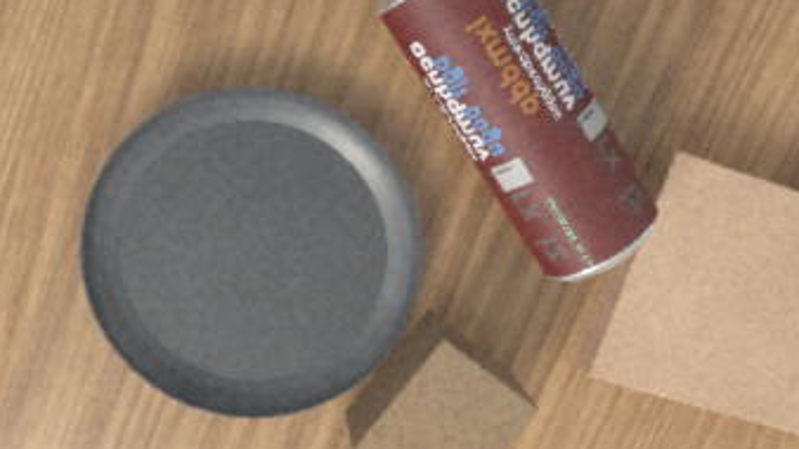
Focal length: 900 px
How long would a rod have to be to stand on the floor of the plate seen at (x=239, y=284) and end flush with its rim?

1 cm

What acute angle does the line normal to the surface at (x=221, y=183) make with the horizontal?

90°

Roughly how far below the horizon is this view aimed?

77°

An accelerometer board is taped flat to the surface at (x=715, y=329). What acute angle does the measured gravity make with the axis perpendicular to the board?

0°

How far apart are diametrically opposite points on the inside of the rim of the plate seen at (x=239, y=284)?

14 cm

